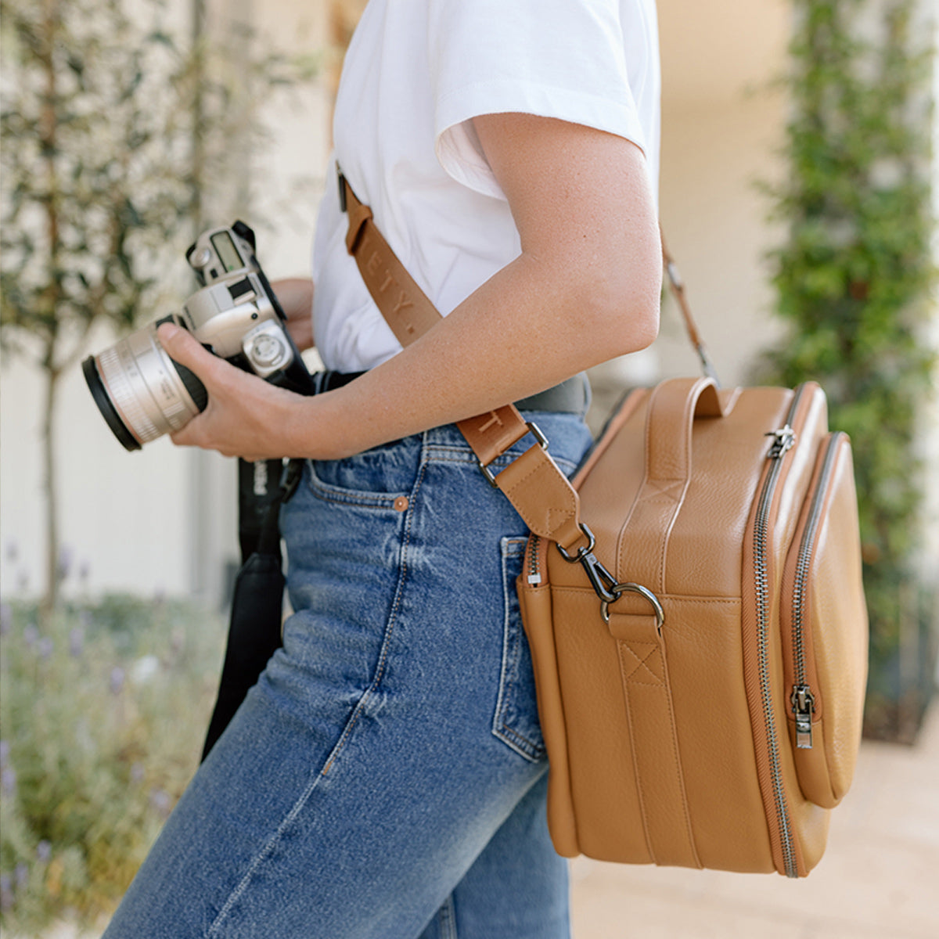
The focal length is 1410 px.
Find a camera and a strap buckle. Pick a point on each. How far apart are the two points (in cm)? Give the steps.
Camera: at (217, 325), depth ≈ 99.5 cm
Strap buckle: at (534, 433), depth ≈ 91.9 cm
Gap across the image ≈ 23.3 cm
Depth gap = 99.5 - 91.9 = 7.6 cm
Distance = √(gap across the image² + depth gap²) = √(23.3² + 7.6²) = 24.5 cm
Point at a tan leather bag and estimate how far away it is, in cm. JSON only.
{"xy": [682, 613], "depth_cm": 87.0}
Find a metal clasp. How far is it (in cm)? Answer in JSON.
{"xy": [591, 566], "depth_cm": 88.7}
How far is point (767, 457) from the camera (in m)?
0.958
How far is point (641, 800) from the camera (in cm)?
92.3
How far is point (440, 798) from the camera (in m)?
0.909
